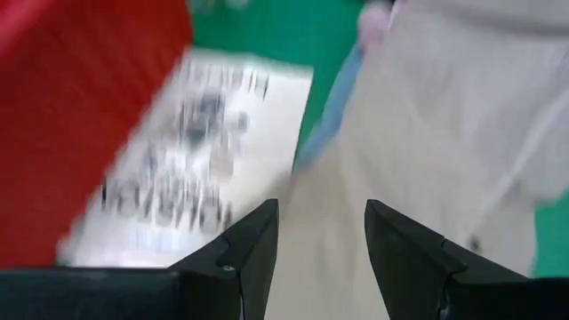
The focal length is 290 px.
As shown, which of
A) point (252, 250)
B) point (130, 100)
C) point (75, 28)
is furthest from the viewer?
point (130, 100)

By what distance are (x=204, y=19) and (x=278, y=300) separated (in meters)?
0.47

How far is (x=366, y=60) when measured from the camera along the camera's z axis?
1.528ft

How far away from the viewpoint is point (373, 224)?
0.09 metres

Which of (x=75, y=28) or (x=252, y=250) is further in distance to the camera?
(x=75, y=28)

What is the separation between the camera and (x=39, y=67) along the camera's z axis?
0.748 feet

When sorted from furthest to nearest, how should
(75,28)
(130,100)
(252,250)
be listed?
(130,100)
(75,28)
(252,250)

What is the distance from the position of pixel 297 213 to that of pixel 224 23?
359 millimetres

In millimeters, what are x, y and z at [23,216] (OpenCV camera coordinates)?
(-242, 49, 261)

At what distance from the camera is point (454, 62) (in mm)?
461

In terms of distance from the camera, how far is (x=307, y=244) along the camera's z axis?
1.148 feet

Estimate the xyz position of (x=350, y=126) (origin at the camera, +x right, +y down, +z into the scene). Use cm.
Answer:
(9.2, -5.3, 41.8)

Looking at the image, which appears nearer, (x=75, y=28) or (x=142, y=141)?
(x=75, y=28)

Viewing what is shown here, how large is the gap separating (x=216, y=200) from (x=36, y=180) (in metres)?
0.18

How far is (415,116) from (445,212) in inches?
5.71

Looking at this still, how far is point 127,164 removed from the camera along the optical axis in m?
0.39

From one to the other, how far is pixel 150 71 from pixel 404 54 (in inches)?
15.27

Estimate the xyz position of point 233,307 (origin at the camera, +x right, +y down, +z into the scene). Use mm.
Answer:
(-10, 27, 54)

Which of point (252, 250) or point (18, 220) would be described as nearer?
point (252, 250)

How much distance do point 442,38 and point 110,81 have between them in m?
0.49

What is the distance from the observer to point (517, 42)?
1.515 feet

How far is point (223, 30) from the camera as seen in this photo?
49.5 cm

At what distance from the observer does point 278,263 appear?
0.34m
